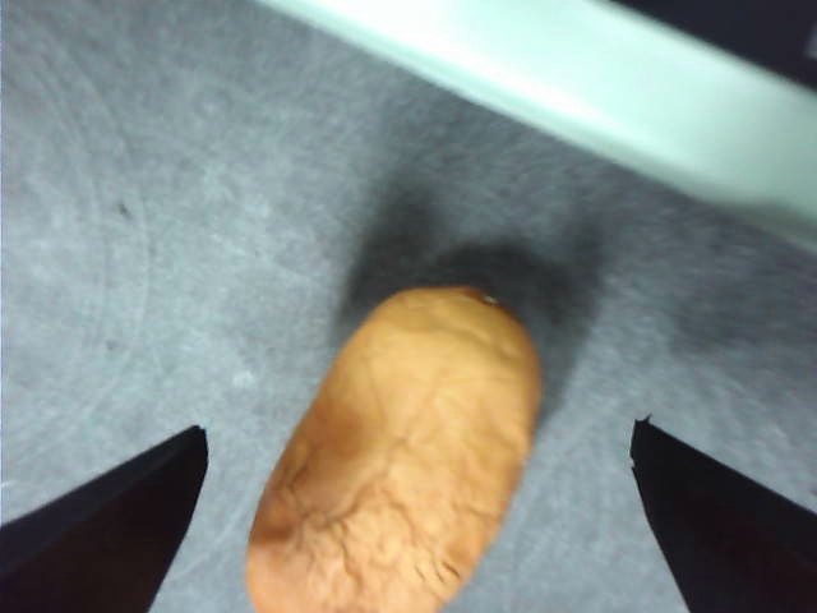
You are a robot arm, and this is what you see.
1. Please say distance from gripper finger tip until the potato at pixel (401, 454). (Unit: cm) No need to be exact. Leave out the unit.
1
